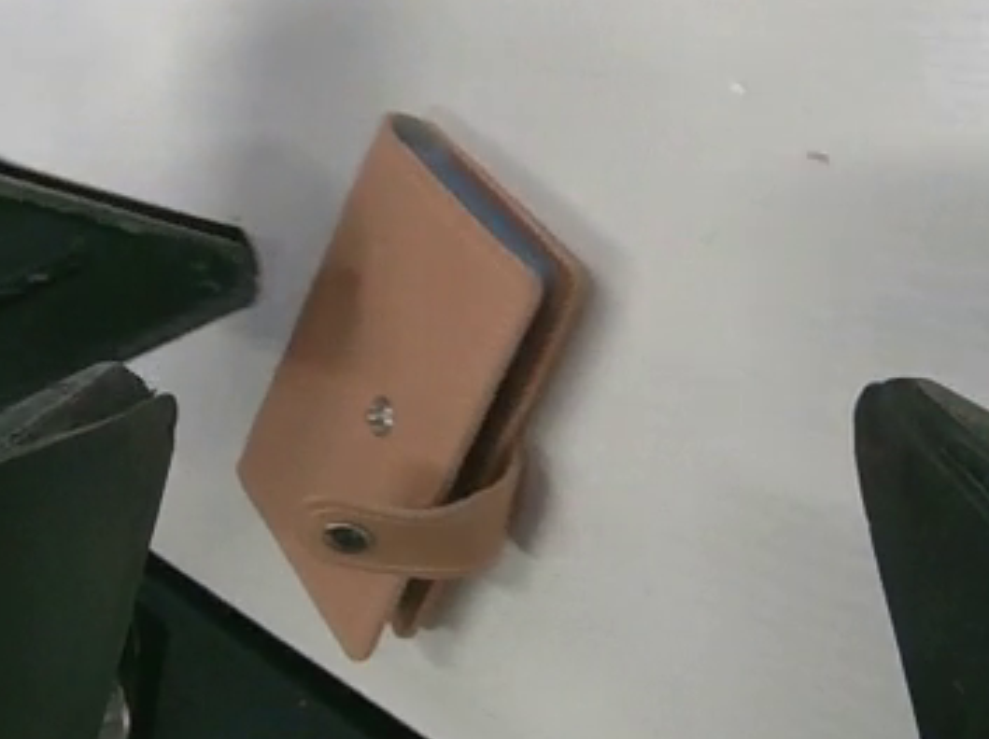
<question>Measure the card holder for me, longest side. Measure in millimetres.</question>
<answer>111 millimeters.</answer>
